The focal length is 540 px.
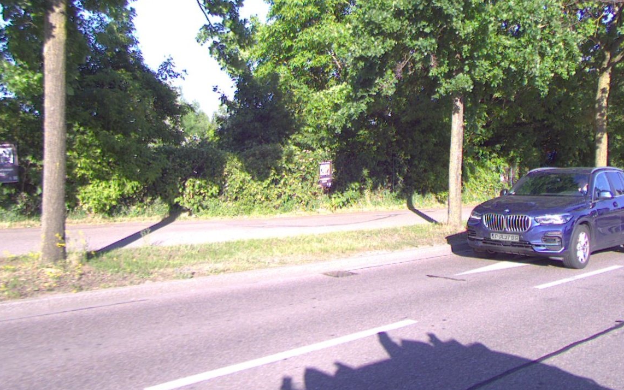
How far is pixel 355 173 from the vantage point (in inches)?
754

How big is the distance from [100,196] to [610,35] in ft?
62.6

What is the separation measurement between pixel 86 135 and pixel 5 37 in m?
2.85

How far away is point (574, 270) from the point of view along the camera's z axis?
8.90m

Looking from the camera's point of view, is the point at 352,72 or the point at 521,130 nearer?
the point at 352,72

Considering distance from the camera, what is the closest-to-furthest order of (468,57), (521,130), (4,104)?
(4,104), (468,57), (521,130)

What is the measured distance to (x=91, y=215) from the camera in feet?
42.1

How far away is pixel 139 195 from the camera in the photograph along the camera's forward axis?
540 inches

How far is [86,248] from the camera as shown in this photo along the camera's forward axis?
9061mm

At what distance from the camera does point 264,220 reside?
47.6 feet

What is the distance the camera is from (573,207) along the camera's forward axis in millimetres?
9354

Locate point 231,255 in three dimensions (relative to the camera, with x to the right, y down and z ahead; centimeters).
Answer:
(-139, 99, 927)

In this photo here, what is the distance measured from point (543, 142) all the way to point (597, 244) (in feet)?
81.8

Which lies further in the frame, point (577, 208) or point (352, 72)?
point (352, 72)

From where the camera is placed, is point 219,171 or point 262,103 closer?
point 219,171

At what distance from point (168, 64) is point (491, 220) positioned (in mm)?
9824

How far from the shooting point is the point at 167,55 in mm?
15226

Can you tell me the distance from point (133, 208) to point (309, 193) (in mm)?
5881

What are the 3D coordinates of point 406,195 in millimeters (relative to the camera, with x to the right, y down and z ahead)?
(3581, 3, 20952)

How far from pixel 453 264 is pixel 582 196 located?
8.73 ft

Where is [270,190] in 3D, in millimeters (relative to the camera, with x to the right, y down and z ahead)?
(-1281, -124, 16370)

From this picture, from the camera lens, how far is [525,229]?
370 inches

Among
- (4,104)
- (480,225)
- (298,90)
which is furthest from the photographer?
(298,90)
